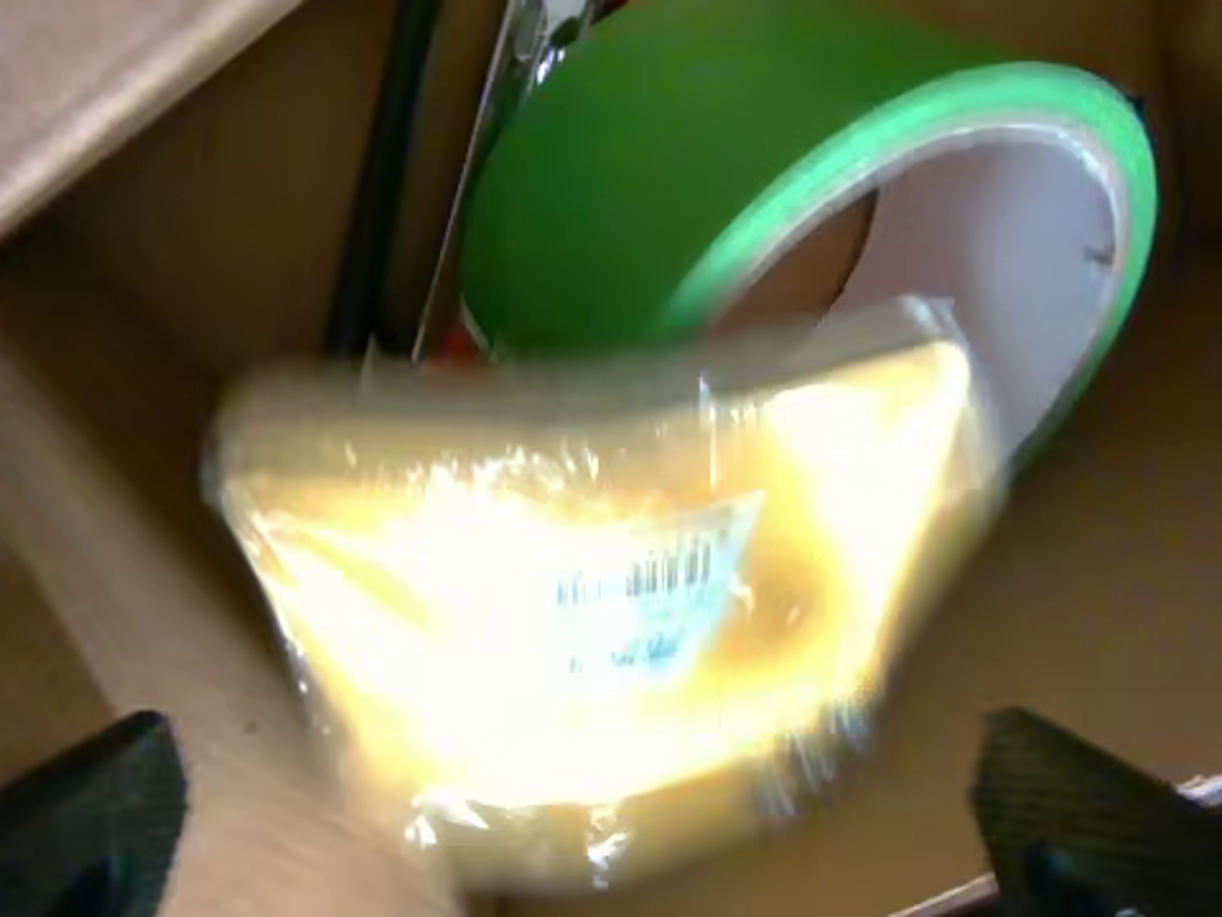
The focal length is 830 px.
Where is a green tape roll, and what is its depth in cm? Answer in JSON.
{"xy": [731, 113], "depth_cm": 9.1}
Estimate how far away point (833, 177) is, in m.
0.084
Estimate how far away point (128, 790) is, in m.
0.083
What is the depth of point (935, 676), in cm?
13.7
